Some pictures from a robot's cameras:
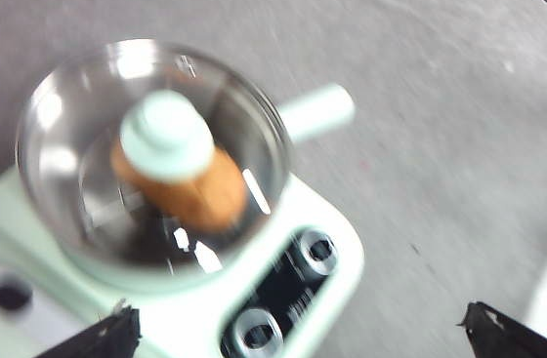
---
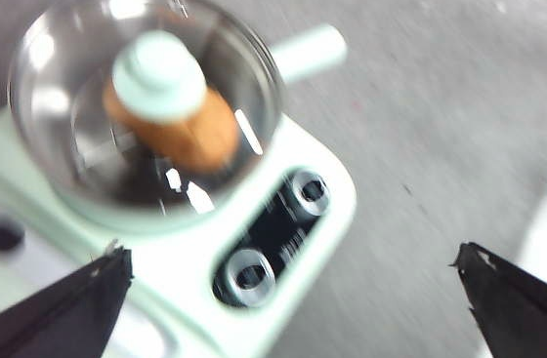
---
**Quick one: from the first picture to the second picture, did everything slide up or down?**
up

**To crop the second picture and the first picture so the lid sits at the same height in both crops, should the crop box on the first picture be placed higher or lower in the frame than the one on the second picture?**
lower

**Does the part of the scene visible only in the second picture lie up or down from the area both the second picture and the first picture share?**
down

